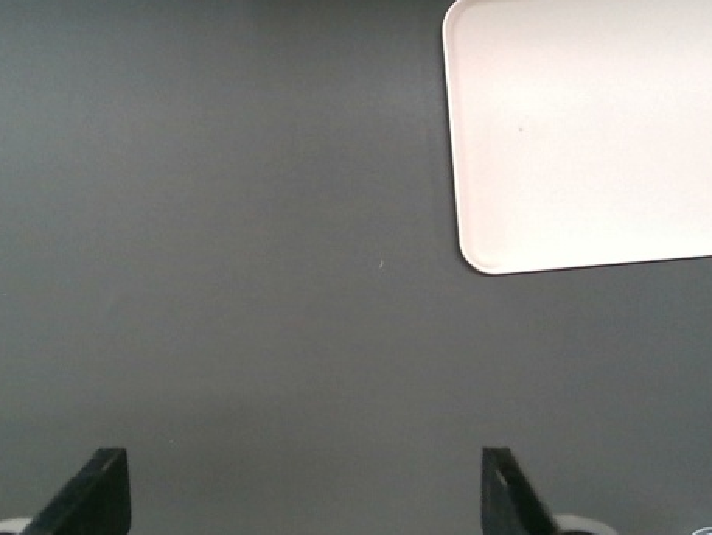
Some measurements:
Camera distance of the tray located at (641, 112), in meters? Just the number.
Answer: 0.566
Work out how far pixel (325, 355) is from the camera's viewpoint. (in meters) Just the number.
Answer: 0.591
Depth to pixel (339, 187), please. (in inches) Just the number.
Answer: 22.6
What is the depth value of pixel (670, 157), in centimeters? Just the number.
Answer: 57.0
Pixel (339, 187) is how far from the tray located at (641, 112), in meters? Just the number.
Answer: 0.292
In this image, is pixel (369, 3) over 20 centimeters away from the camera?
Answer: yes
